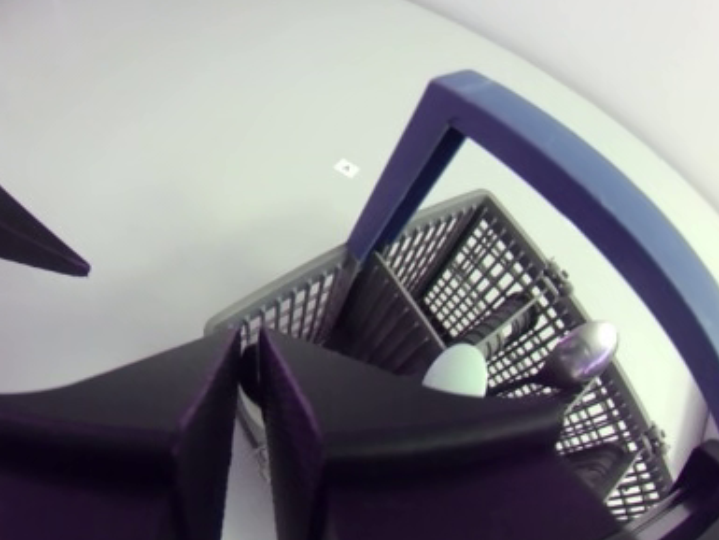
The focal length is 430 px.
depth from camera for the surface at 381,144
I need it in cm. The depth is 37.5 cm.
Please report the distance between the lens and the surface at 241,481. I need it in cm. About 22.0 cm from the camera.
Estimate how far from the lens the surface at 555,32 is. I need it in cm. 48.7 cm or so.
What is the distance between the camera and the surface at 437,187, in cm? About 36.3 cm.
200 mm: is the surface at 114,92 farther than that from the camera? Yep
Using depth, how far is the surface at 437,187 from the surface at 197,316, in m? My estimate is 0.225 m.
